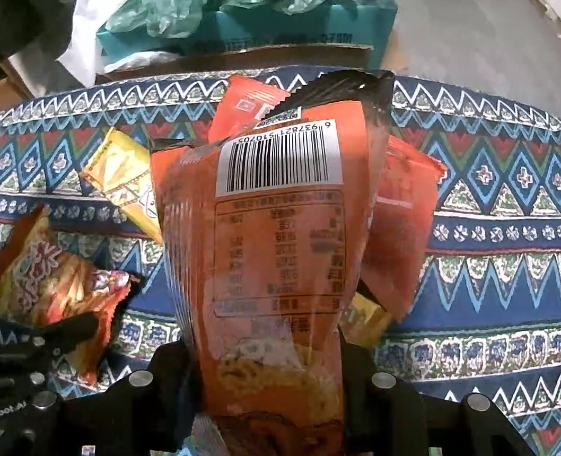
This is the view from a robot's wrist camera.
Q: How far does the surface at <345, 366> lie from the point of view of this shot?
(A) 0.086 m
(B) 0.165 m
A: (A) 0.086 m
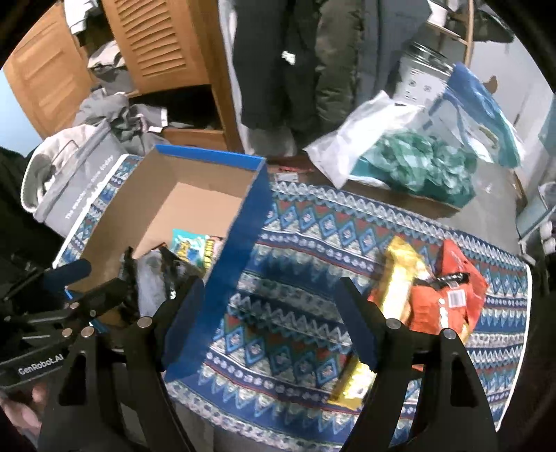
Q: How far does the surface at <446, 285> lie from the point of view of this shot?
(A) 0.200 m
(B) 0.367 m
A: (A) 0.200 m
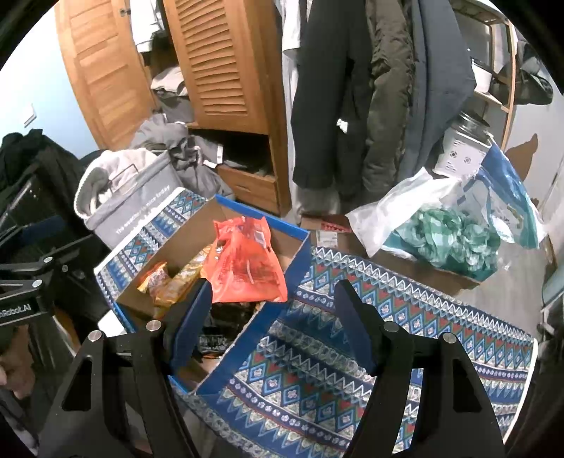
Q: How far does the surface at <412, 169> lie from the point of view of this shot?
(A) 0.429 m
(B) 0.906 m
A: (A) 0.429 m
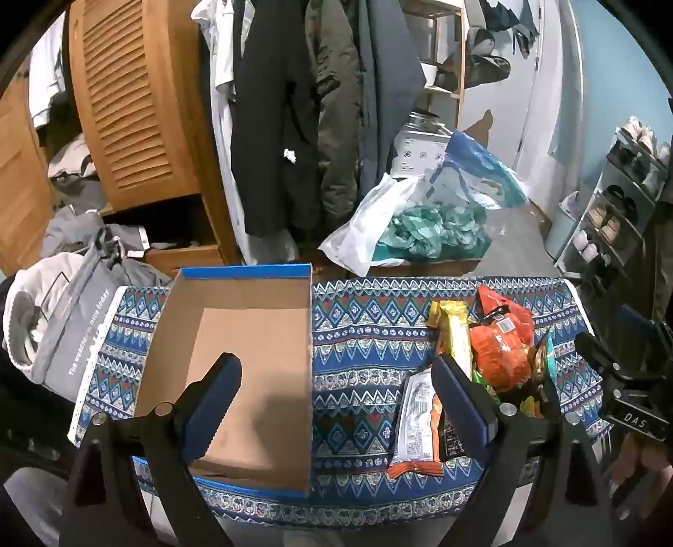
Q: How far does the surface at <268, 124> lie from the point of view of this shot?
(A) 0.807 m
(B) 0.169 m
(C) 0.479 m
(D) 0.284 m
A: (C) 0.479 m
